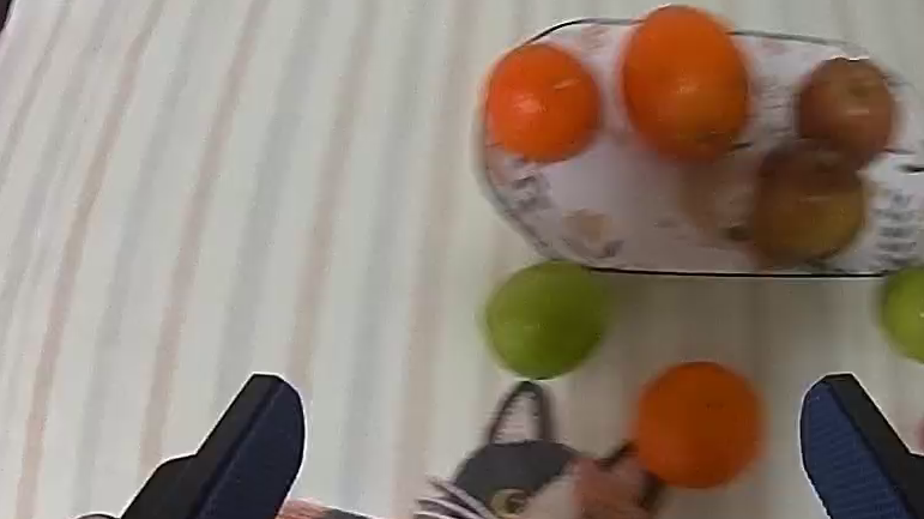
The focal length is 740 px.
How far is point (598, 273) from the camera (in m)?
0.39
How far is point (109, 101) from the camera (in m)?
0.42
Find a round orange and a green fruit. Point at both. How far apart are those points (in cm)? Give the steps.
Round orange: at (686, 82), depth ≈ 36.0 cm
Green fruit: at (545, 314), depth ≈ 32.9 cm
Difference across the image ≈ 13.0 cm
Depth difference = 36.0 − 32.9 = 3.1 cm
Distance = √(difference across the image² + depth difference²) = √(13.0² + 3.1²) = 13.4 cm
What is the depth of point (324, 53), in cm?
44.6
